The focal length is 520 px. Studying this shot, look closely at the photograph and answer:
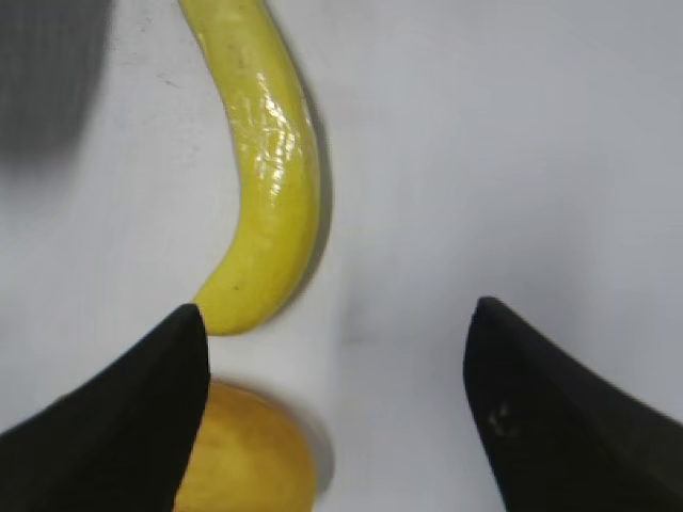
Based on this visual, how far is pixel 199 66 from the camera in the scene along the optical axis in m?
0.233

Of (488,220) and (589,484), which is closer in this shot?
(589,484)

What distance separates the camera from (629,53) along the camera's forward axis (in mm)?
231

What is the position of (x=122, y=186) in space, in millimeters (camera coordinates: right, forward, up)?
(-99, 236, 23)

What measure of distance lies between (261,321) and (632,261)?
0.166 m

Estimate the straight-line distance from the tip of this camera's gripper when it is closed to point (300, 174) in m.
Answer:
0.101

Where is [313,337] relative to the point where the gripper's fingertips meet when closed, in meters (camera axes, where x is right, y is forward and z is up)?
(-0.013, 0.119, -0.021)

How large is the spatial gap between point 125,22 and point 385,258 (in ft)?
0.509

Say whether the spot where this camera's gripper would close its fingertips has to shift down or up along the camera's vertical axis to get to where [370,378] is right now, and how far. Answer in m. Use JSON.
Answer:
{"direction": "down", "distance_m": 0.040}

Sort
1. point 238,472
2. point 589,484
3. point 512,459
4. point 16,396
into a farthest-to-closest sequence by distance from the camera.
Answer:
point 16,396, point 238,472, point 512,459, point 589,484

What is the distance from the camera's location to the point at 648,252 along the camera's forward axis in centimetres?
23.5

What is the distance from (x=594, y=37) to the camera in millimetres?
231

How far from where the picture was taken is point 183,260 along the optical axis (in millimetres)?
238

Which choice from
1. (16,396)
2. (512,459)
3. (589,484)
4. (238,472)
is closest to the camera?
(589,484)

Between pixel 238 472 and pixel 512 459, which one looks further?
pixel 238 472

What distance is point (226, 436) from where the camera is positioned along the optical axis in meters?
0.210

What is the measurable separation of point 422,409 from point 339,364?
0.141ft

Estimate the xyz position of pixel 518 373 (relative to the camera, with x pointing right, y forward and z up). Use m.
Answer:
(0.031, 0.093, -0.024)

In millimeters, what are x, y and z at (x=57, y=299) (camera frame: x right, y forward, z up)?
(-130, 240, -28)

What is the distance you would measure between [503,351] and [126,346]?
0.638 feet

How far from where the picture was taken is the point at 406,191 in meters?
0.235

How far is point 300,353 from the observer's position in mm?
240

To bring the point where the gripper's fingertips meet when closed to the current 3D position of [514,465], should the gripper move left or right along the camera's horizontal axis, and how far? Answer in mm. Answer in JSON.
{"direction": "right", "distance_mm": 32}

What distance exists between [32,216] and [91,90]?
6.2 centimetres

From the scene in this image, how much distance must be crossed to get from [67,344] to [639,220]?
26.3 centimetres

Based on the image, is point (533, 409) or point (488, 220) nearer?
point (533, 409)

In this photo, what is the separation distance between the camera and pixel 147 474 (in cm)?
8.9
